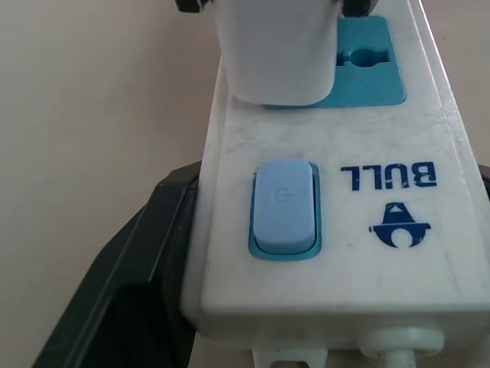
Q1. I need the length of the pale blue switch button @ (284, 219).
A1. I make the pale blue switch button @ (284, 219) about 2 cm.

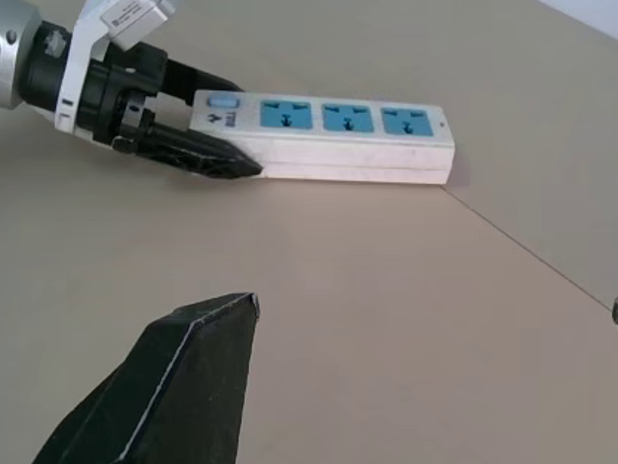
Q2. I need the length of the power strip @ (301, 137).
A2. I make the power strip @ (301, 137) about 16 cm.

